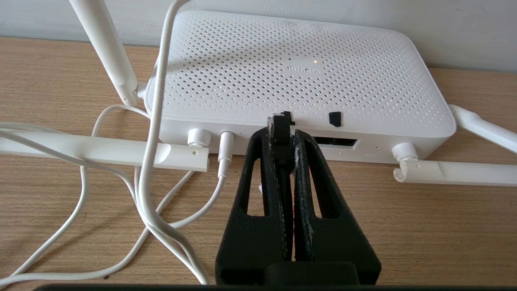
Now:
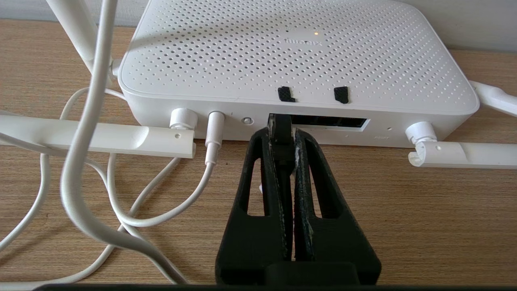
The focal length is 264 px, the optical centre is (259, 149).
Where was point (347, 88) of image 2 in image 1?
[340, 113]
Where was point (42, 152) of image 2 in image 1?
[81, 165]
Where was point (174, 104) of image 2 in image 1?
[191, 125]
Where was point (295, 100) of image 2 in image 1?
[295, 123]
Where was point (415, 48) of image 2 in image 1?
[403, 75]
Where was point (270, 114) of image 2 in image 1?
hidden
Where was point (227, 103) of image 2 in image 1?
[237, 125]
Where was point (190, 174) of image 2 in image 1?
[203, 184]
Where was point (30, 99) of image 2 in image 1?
[64, 115]
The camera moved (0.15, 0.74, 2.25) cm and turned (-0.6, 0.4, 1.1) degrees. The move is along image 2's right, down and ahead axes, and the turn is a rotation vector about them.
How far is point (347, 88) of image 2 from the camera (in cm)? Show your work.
Match in image 1: (340, 113)
Lens distortion: small
Without the rotation = (340, 113) rotated by (0.6, -0.4, -1.1) degrees = (337, 109)
Parallax in y = 109 - 88 = 21 px
Pixels from centre = 109 - 149 = -40 px
Depth = (focal length * move down - pixels from centre * move ahead) / parallax = (264 * 0.74 - (-40) * 2.25) / 21 = (195.36 - (-90)) / 21 = 285.36 / 21 = 13.6 cm
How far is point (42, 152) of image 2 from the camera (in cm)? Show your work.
Match in image 1: (81, 165)
Lens distortion: small
Without the rotation = (81, 165) rotated by (0.6, -0.4, -1.1) degrees = (79, 166)
Parallax in x = 79 - 42 = 37 px
Pixels from centre = 79 - 259 = -180 px
Depth = (focal length * move right - pixels from centre * move ahead) / parallax = (264 * 0.15 - (-180) * 2.25) / 37 = (39.6 - (-405)) / 37 = 444.6 / 37 = 12.0 cm
